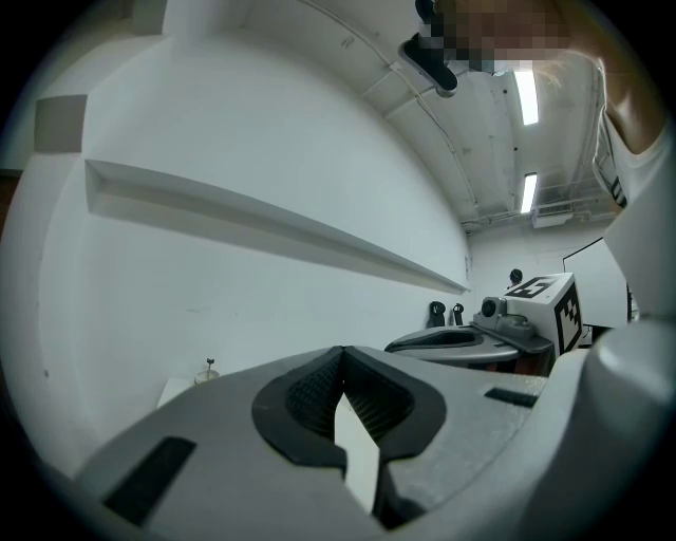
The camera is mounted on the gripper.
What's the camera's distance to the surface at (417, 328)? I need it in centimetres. 155.1cm
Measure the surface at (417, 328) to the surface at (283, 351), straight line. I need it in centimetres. 141.7cm
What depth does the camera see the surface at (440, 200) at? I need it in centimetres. 232.1cm
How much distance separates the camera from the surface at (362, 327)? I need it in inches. 41.1in
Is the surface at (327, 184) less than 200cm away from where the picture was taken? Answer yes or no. Yes
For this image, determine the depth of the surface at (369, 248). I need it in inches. 41.6in
